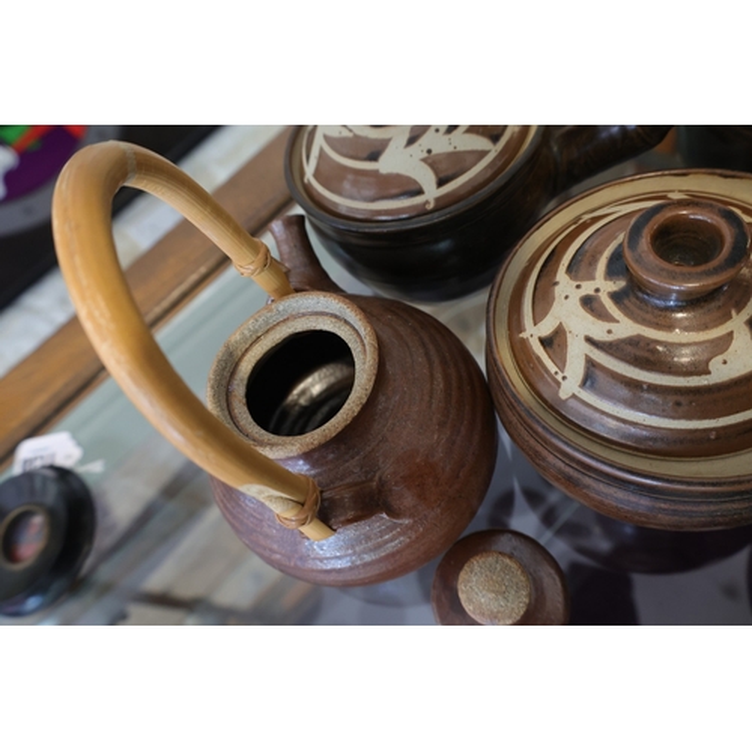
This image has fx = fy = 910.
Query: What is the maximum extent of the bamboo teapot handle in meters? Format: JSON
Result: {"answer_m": 0.164}
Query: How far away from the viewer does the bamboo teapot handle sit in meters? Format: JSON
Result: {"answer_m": 0.318}
